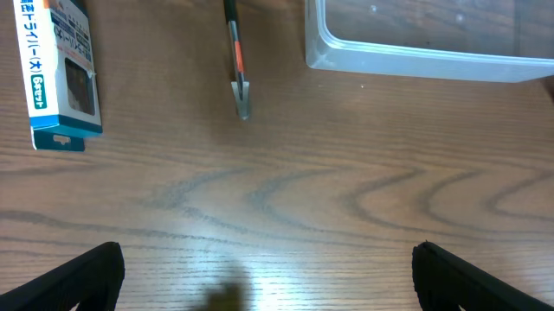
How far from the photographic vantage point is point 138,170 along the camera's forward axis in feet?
0.986

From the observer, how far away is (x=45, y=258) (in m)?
0.285

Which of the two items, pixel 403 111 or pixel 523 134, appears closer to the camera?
pixel 403 111

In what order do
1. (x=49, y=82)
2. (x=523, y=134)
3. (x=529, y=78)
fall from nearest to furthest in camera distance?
(x=49, y=82) → (x=529, y=78) → (x=523, y=134)

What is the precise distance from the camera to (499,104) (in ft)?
1.214

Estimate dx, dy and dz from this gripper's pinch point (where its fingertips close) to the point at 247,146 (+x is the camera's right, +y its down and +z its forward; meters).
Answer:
(-0.035, -0.045, 0.224)

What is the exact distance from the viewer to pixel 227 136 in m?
0.316

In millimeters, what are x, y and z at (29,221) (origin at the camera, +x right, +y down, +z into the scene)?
(-254, 67, 283)

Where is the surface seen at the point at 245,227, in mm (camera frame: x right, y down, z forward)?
(-38, 81, 317)

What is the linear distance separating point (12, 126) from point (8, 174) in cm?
4.9

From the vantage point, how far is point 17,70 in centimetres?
28.4

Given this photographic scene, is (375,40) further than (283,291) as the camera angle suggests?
Yes

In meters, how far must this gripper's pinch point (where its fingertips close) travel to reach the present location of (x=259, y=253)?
0.237

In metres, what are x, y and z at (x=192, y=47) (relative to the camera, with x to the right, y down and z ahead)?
(-0.097, -0.121, 0.312)

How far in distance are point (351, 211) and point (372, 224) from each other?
0.032 m

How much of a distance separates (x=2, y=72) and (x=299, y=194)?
0.333 m

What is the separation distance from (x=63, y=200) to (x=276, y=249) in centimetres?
23.1

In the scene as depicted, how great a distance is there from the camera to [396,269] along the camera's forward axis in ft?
1.126

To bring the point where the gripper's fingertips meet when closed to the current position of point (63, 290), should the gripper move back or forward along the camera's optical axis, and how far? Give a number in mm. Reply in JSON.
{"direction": "back", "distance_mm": 29}

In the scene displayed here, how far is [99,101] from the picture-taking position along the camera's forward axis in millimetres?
296

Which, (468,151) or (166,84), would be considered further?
(468,151)

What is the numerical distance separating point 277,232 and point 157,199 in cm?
13.7

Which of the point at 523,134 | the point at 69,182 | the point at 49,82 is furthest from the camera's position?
the point at 523,134

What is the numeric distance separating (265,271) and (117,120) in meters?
0.232

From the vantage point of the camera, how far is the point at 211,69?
314 millimetres

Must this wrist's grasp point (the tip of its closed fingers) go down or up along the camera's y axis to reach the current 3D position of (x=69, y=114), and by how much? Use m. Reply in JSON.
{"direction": "up", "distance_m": 0.069}

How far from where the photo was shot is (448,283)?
0.257 feet
